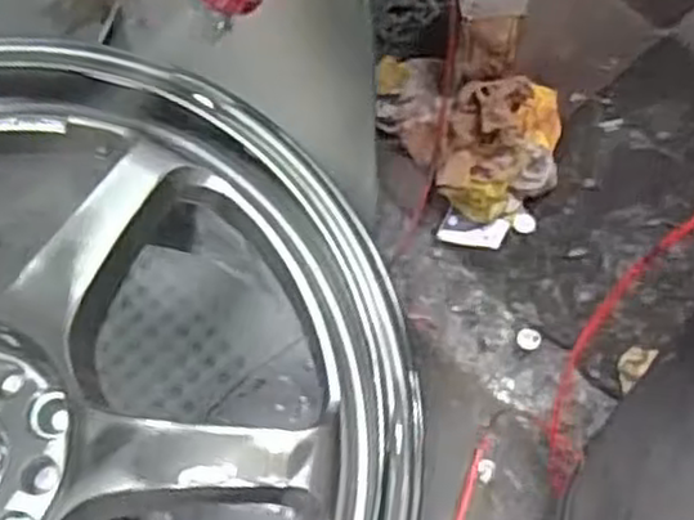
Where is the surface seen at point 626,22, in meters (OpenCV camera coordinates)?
(0.558, -0.474, 1.823)

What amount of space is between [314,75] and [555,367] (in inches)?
24.81

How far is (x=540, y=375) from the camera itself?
1.512 m

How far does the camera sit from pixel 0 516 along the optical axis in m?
0.479

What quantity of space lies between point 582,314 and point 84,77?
115.9cm

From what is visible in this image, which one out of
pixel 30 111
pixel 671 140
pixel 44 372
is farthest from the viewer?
pixel 671 140

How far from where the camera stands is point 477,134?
65.67 inches

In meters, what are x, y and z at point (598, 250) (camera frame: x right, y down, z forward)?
(0.440, -0.017, 1.599)

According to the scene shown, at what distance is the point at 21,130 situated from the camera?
57.4 cm

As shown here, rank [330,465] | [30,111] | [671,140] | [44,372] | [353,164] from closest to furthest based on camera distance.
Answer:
[330,465] < [44,372] < [30,111] < [353,164] < [671,140]

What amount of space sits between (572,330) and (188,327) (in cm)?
65.8

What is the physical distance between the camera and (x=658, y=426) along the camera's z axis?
1.251 feet

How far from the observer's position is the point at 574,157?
5.526 feet

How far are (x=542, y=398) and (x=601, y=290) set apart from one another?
22.3 cm

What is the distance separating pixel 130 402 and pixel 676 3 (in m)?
1.299

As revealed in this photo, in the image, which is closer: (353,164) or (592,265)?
(353,164)

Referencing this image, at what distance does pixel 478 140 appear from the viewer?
1670 millimetres

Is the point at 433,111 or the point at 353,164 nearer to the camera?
the point at 353,164

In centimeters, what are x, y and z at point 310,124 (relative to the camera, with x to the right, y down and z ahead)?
(-5.2, -19.7, 132.8)

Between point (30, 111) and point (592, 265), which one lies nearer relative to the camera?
point (30, 111)

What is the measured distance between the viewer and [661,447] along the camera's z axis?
372 millimetres

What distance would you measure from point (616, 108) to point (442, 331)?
0.572 metres

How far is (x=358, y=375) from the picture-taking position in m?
0.473
